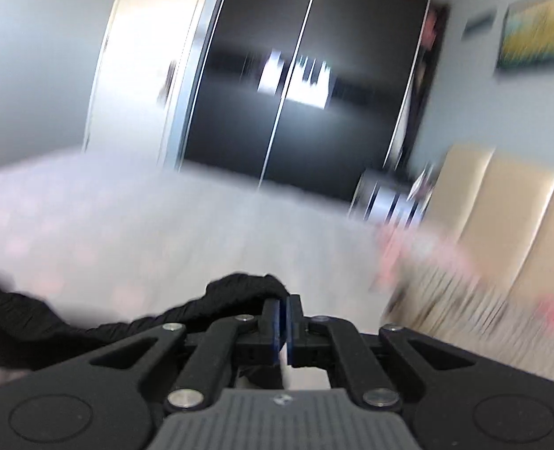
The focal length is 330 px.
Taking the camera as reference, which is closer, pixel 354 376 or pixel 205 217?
pixel 354 376

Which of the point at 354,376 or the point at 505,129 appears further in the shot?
the point at 505,129

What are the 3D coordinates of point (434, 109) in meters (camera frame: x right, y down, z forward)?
(1.146, -0.845, 2.136)

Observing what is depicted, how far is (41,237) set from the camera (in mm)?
706

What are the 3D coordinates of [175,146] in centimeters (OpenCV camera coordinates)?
(-81.8, -63.3, 255.1)

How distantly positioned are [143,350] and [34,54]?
250.2 cm

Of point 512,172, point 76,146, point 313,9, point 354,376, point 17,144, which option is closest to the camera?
point 354,376

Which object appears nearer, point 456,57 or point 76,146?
point 456,57

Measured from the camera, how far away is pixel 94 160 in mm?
1446

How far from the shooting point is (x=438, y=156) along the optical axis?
1.918 m

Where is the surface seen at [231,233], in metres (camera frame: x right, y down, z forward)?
(-0.149, 0.027, 1.083)

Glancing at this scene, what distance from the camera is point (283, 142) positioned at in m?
2.507

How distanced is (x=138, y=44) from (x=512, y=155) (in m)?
2.730

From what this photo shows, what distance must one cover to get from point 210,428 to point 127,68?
9.731 ft

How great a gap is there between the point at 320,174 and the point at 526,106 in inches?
65.43

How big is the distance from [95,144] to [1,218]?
2.197 m

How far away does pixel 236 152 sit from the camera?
8.427 ft

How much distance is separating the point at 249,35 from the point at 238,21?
0.151 m

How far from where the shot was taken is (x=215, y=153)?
2.586 meters

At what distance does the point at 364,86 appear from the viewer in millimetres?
2310

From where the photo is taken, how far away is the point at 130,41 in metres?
2.300

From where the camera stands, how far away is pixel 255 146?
8.334ft

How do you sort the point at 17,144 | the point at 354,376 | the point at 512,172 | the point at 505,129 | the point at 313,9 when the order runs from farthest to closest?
the point at 313,9 > the point at 17,144 > the point at 505,129 > the point at 512,172 > the point at 354,376
